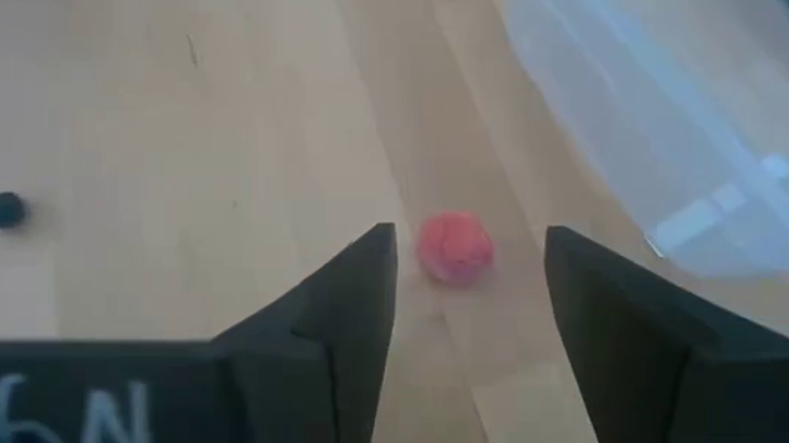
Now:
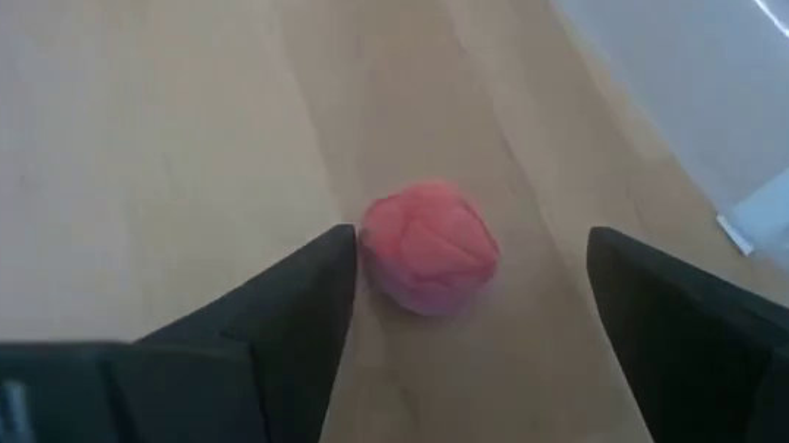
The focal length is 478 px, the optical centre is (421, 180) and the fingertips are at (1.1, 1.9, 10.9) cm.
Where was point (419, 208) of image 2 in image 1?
[451, 226]
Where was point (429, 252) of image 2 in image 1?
[457, 249]
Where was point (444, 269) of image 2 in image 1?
[467, 257]
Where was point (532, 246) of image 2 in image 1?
[521, 247]
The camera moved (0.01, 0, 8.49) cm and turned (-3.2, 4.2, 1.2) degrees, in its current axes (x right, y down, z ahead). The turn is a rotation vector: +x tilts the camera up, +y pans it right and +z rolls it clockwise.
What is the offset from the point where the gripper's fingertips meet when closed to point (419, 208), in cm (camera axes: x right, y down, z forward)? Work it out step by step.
Same point in image 1: (451, 226)
Lens distortion: small
Without the rotation = (451, 226) rotated by (3.2, -4.2, -1.2) degrees = (417, 199)
Parallax in y = 199 − 208 = -9 px, too small to triangulate
Depth by eye ≈ 11.2 cm
Right of the camera = (x − centre x) × depth / focal length = (419 − 421) × 11.2 / 478 = 0.0 cm
Down from the camera = (y − centre y) × depth / focal length = (208 − 180) × 11.2 / 478 = 0.7 cm
Offset = (right, down, depth) − fingertips = (0.0, 0.7, 11.2) − (1.1, 1.9, 10.9) = (-1.1, -1.2, 0.3) cm
Between the fingers? maybe
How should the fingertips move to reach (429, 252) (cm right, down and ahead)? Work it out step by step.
Same point in image 1: (457, 249)
Lens distortion: small
Without the rotation = (457, 249) rotated by (3.2, -4.2, -1.2) degrees = (423, 221)
Parallax in y = 221 − 252 = -31 px
Pixels from centre = 221 − 180 = 41 px
Depth = (focal length × move down − pixels from centre × move ahead) / parallax = (478 × 0 − 41 × 8.49) / (-31) = (0 − 348.09) / (-31) = -348.09 / (-31) = 11.2 cm
Right of the camera = (x − centre x) × depth / focal length = (429 − 421) × 11.2 / 478 = 0.2 cm
Down from the camera = (y − centre y) × depth / focal length = (252 − 180) × 11.2 / 478 = 1.7 cm
Offset = (right, down, depth) − fingertips = (0.2, 1.7, 11.2) − (1.1, 1.9, 10.9) = (-0.9, -0.2, 0.3) cm
Between the fingers? yes
